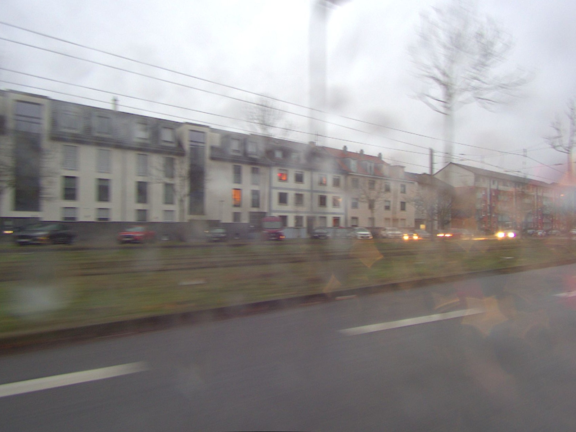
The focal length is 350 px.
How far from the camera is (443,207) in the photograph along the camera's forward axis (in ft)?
40.2

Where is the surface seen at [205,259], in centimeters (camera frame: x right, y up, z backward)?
(-280, -139, -1185)

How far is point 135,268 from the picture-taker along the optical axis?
8.33m

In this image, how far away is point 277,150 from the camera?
49250 millimetres

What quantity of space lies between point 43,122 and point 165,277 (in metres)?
32.2

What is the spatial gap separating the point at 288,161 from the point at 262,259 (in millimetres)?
37620

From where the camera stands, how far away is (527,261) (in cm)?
1351

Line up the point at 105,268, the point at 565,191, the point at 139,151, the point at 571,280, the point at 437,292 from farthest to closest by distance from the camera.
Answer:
1. the point at 139,151
2. the point at 565,191
3. the point at 571,280
4. the point at 105,268
5. the point at 437,292

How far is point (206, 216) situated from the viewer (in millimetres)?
41392

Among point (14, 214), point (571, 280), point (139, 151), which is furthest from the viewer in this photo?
point (139, 151)

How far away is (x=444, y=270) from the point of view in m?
10.1

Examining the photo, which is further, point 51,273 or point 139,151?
point 139,151

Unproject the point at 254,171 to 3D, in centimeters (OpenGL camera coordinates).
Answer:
(-438, 549, -4569)

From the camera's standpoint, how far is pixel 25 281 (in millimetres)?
6563

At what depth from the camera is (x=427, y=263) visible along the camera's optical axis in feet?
37.7

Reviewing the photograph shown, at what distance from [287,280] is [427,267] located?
459 cm

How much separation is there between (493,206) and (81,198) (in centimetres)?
7039

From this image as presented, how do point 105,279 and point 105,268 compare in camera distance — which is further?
point 105,268

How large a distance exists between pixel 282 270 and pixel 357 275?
1848 mm

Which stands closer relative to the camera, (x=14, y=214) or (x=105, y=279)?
(x=105, y=279)

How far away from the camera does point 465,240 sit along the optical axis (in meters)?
31.4

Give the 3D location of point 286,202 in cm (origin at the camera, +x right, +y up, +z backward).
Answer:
(-21, 174, -4879)

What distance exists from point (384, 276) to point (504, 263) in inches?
251
